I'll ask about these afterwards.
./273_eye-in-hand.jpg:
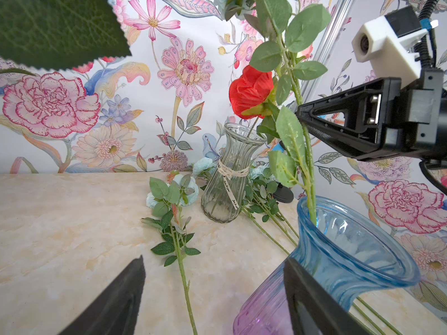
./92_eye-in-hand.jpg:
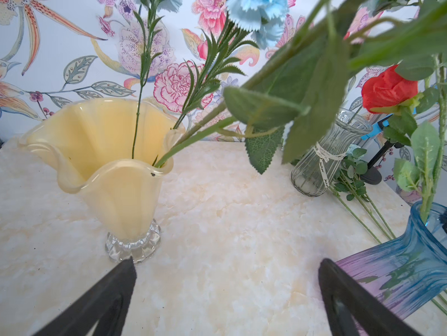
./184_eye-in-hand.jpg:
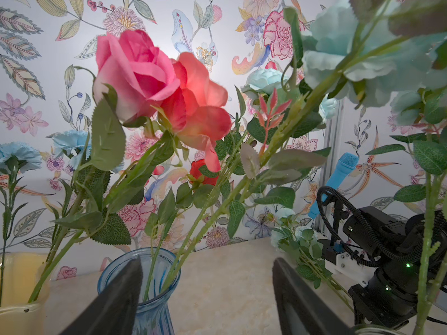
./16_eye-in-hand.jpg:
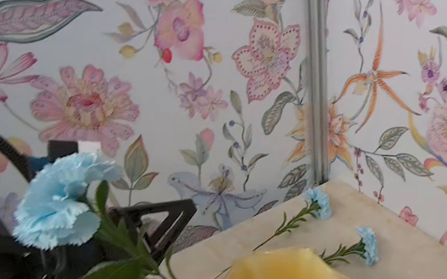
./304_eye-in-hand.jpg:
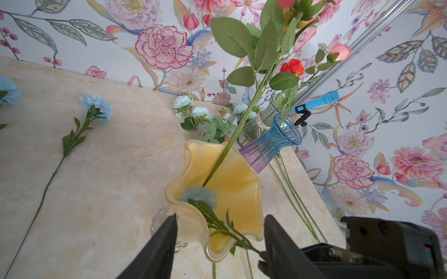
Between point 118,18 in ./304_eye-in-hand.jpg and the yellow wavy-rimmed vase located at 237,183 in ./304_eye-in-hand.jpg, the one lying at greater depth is point 118,18 in ./304_eye-in-hand.jpg.
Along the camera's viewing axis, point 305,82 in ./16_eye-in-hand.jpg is 86.0 centimetres out.
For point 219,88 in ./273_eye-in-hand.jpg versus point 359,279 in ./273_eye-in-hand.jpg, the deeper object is point 219,88 in ./273_eye-in-hand.jpg.
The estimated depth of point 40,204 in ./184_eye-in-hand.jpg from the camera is 43.8 centimetres.
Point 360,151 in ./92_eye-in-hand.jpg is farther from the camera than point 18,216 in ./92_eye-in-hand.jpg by 27.3 centimetres.
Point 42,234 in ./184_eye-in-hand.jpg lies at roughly 45.0 centimetres from the camera.
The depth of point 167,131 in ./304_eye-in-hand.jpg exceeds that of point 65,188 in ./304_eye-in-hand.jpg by 19.6 centimetres.
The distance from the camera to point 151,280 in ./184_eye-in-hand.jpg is 25.4 centimetres.
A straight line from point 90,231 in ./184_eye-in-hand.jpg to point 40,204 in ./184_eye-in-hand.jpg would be 43.8 centimetres long.
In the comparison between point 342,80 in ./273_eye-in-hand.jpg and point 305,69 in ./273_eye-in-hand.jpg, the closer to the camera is point 305,69 in ./273_eye-in-hand.jpg.
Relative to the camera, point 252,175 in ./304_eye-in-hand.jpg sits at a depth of 24.6 centimetres.
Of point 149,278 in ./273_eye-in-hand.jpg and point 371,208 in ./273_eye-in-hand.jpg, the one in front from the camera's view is point 149,278 in ./273_eye-in-hand.jpg.
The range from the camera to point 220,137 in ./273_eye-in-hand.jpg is 64.5 centimetres.
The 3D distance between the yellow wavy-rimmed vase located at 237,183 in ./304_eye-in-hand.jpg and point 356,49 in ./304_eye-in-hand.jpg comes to 87.2 centimetres.
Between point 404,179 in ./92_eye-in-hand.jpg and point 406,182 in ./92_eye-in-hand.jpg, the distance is 0.5 centimetres.
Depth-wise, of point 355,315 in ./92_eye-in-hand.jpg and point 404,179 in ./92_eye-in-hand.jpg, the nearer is point 355,315 in ./92_eye-in-hand.jpg.
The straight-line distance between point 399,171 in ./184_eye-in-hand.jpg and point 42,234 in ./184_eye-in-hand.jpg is 102.2 centimetres.
